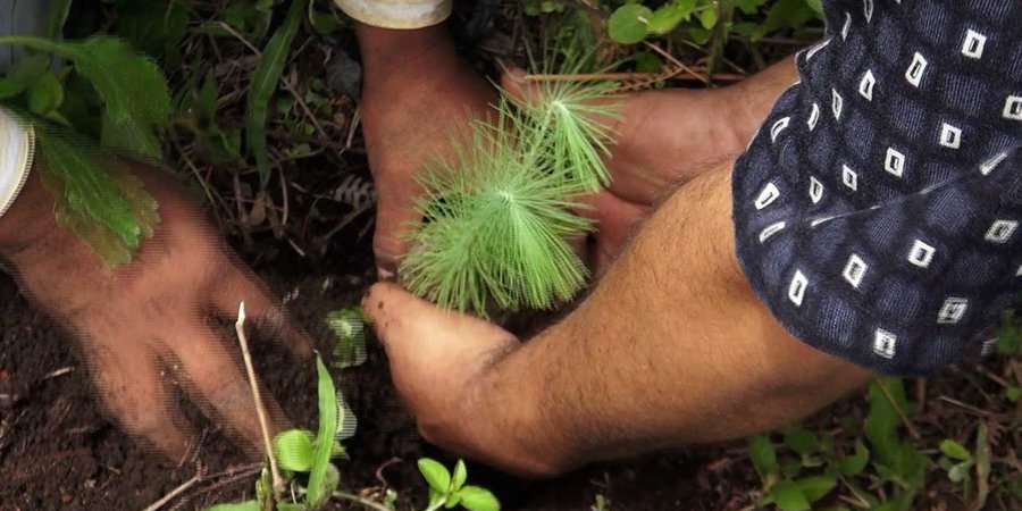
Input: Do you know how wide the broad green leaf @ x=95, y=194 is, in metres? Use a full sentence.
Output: To fit around the broad green leaf @ x=95, y=194, the fingers should spread 0.049m.
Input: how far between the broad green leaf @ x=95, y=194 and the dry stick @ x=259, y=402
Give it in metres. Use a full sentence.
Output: A string stretched from the broad green leaf @ x=95, y=194 to the dry stick @ x=259, y=402 would measure 0.164m.
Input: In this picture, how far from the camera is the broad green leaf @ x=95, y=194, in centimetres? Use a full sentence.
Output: The range from the camera to the broad green leaf @ x=95, y=194 is 92.9cm.
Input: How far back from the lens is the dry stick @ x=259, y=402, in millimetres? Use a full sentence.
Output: From where the picture was taken, the dry stick @ x=259, y=402 is about 863mm away.
